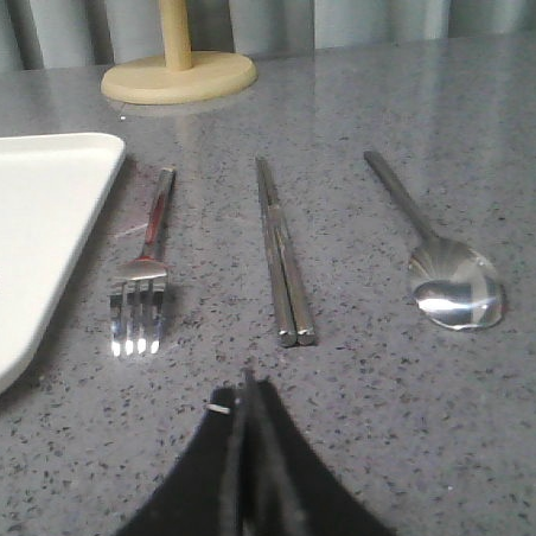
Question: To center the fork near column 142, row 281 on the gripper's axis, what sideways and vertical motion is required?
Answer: left 4.4 cm, then down 2.1 cm

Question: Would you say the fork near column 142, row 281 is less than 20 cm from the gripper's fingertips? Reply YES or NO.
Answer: YES

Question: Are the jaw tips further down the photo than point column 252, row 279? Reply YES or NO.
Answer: YES

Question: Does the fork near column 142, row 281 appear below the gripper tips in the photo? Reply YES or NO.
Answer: NO

